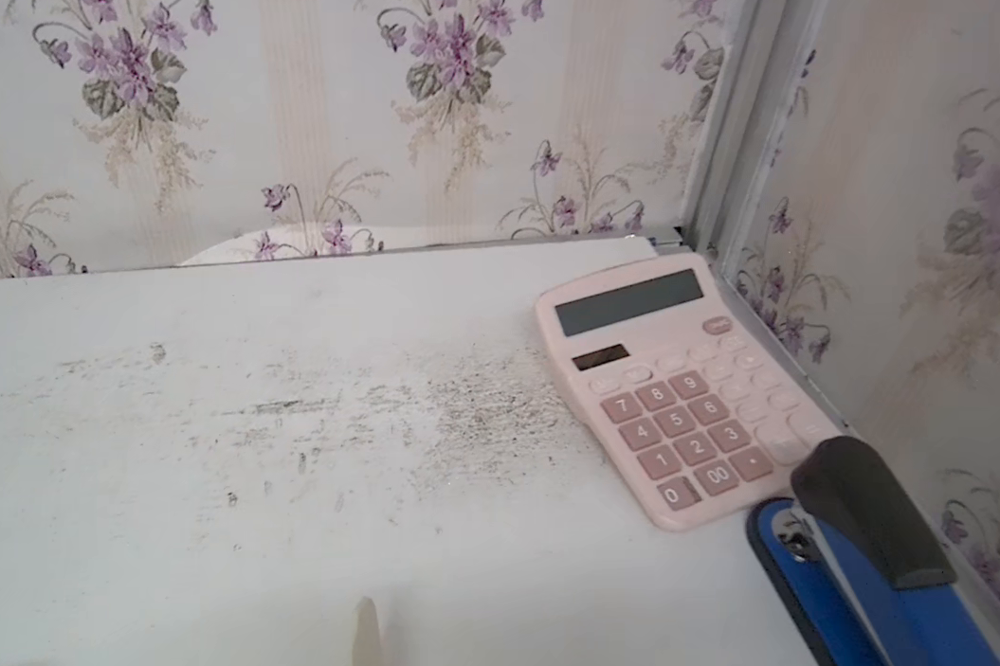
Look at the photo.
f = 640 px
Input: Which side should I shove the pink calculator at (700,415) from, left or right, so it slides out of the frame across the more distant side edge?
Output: right
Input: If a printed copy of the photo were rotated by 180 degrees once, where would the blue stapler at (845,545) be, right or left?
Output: left
